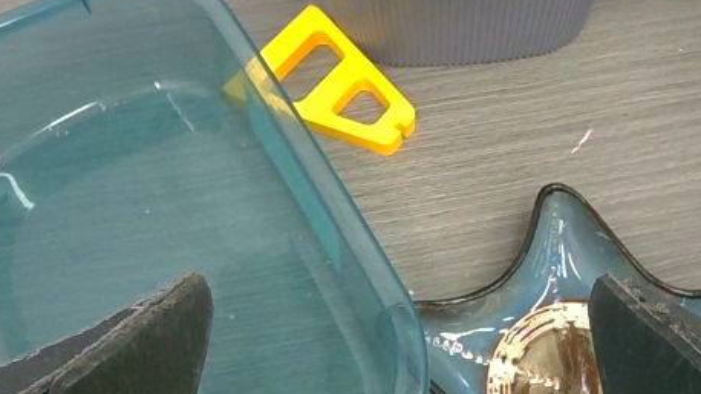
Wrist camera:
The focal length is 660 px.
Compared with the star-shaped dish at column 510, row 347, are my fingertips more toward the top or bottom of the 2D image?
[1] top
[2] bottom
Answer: 1
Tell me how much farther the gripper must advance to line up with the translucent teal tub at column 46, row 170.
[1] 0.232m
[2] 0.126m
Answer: 1
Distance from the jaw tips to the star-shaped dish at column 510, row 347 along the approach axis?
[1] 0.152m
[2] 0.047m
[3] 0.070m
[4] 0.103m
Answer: 4
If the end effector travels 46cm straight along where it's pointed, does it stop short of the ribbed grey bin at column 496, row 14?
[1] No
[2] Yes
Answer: 1
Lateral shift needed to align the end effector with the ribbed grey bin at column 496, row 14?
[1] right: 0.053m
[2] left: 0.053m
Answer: 1
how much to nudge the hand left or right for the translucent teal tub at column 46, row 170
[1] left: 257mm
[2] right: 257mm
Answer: 1
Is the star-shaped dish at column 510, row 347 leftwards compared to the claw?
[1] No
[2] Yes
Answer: 1
